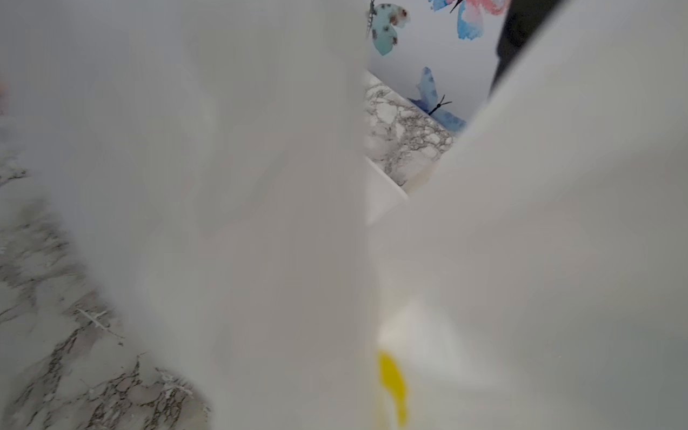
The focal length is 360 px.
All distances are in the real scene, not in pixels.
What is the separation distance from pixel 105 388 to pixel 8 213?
0.184m

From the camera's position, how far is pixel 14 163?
39.5 cm

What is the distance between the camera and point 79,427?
0.920ft

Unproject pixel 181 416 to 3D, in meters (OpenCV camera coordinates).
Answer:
(-0.134, 0.159, 0.302)

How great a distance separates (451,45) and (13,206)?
68.3 centimetres

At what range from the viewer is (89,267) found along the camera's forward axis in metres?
0.355

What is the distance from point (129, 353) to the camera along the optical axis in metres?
0.321

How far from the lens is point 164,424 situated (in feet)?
0.968

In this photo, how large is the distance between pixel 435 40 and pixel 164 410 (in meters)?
0.708

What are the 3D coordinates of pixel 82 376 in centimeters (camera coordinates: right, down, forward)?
(-20.9, 12.3, 30.1)

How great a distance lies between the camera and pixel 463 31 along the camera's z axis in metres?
0.690

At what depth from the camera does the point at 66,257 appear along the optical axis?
35.3cm

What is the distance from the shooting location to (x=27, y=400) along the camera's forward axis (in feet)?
0.926

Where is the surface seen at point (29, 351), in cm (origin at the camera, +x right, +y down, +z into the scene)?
(-24.7, 10.3, 30.2)

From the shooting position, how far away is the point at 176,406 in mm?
305
